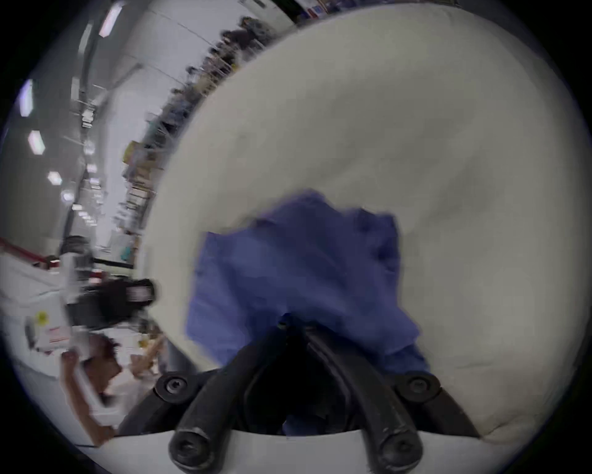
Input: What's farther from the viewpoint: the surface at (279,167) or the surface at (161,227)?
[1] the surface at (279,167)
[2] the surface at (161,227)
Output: 2
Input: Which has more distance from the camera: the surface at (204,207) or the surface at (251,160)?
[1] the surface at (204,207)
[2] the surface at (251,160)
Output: 1
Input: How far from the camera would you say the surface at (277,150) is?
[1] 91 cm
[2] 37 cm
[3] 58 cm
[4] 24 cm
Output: 4
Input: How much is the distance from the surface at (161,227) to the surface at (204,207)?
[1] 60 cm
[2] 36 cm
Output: 2
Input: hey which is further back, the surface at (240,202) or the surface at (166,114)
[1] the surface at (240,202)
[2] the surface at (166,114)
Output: 2
